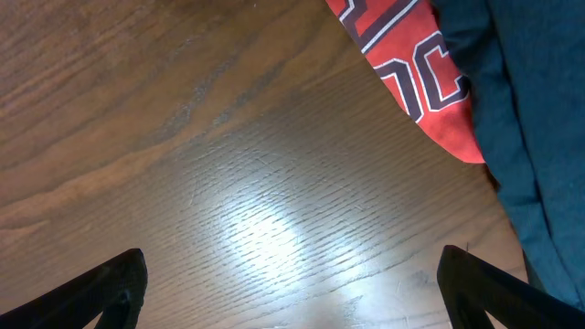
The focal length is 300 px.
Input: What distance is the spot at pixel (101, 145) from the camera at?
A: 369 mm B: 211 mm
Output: B
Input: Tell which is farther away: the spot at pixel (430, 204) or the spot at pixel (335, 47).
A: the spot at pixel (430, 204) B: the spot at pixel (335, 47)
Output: A
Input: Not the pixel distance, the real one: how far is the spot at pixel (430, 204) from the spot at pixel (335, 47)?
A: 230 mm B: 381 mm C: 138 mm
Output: C
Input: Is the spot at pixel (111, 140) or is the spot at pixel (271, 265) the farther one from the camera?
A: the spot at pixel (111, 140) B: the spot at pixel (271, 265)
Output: B
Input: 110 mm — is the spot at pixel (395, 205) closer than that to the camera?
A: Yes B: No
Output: B
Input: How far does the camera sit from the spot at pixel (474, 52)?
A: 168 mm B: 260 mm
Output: A
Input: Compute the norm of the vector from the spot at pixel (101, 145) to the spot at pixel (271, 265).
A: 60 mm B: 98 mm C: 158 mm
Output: C
